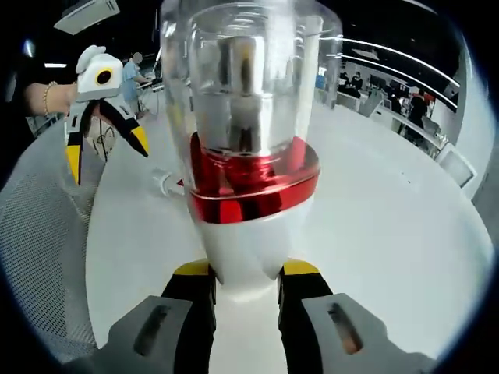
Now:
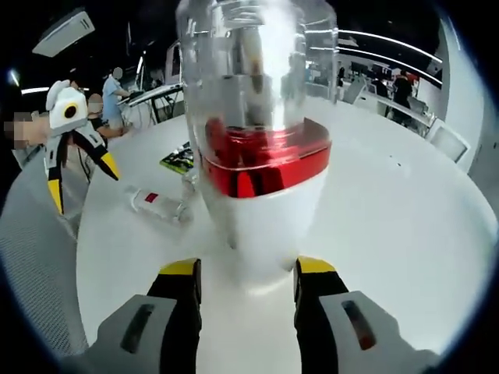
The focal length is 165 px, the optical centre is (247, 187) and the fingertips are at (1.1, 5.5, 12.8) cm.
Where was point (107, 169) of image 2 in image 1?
[137, 144]
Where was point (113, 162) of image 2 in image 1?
[144, 137]
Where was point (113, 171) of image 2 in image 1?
[143, 146]
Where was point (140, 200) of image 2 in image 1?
[171, 183]
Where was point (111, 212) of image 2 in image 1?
[130, 193]
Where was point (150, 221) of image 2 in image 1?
[178, 205]
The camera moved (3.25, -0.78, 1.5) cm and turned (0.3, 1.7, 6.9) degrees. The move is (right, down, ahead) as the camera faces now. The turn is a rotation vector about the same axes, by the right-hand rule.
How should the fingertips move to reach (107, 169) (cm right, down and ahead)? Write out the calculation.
In image 1: (137, 144)
Lens distortion: too large to triangulate
Depth ≈ 18.9 cm
Right of the camera ≈ -21.8 cm
Down from the camera ≈ -2.9 cm
From the fingertips = (right, down, depth) - fingertips = (-21.8, -2.9, 18.9) - (1.1, 5.5, 12.8) = (-22.9, -8.4, 6.1) cm
If I closed now, would that point be between the fingertips? no
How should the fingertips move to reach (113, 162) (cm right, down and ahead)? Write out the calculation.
In image 1: (144, 137)
Lens distortion: too large to triangulate
Depth ≈ 19.8 cm
Right of the camera ≈ -21.4 cm
Down from the camera ≈ -4.0 cm
From the fingertips = (right, down, depth) - fingertips = (-21.4, -4.0, 19.8) - (1.1, 5.5, 12.8) = (-22.5, -9.5, 7.0) cm
If I closed now, would that point be between the fingertips? no
